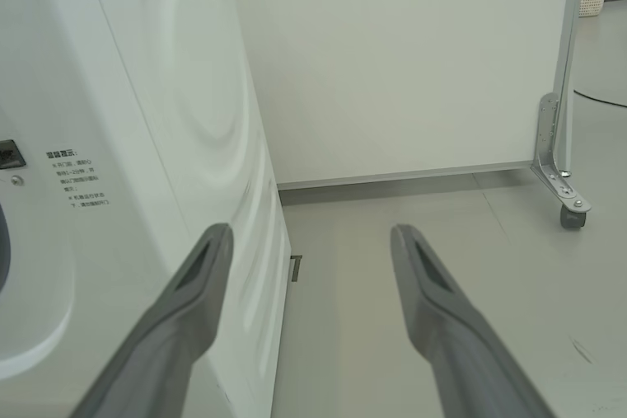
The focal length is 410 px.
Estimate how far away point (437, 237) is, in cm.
88.8
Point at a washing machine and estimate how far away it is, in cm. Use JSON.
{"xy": [4, 37], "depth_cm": 23.5}
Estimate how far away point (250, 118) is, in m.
0.667
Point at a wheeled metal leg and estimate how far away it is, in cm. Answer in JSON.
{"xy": [576, 206], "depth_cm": 80.3}
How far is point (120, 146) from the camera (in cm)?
27.7
